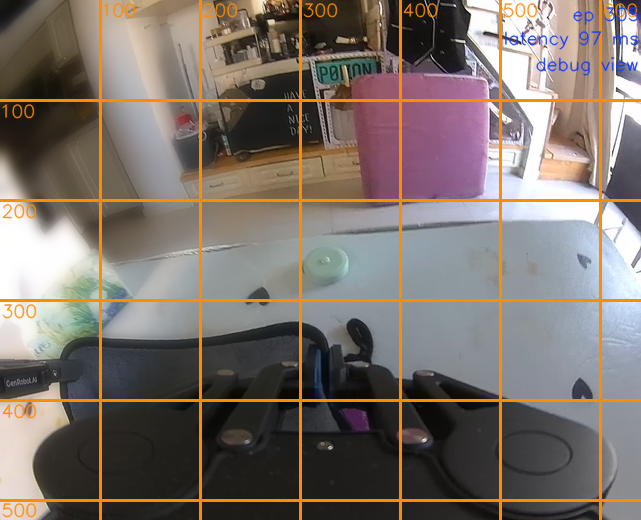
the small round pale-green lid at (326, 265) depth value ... 32 centimetres
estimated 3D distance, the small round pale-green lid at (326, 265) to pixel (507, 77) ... 184 centimetres
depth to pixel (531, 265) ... 29 centimetres
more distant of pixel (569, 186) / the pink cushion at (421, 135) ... Pixel (569, 186)
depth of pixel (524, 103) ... 134 centimetres
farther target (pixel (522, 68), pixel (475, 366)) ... Pixel (522, 68)
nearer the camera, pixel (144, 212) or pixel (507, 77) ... Pixel (507, 77)
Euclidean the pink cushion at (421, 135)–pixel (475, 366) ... 142 centimetres
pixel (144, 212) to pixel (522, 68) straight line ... 283 centimetres
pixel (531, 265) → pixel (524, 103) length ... 181 centimetres
